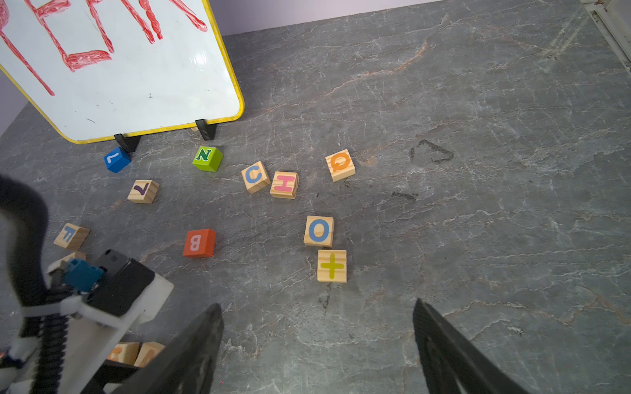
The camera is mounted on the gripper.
Input: If the image were rotated by four quarter turns, would the orange block at x=200, y=238 sit on the right or left?
Output: Left.
Input: If you crop this photo a little at a time from the top edge, which of the orange block at x=200, y=238 or the blue block at x=117, y=159 gets cut off first?
Output: The blue block.
Input: To centre the green block at x=209, y=156 in the next shot, should the wrist yaw right or left?
Output: Left.
Input: Suppose a toy car drives from the orange block at x=200, y=238 straight to the photo's right side. Does it have to cross the middle of the photo?
Output: Yes.
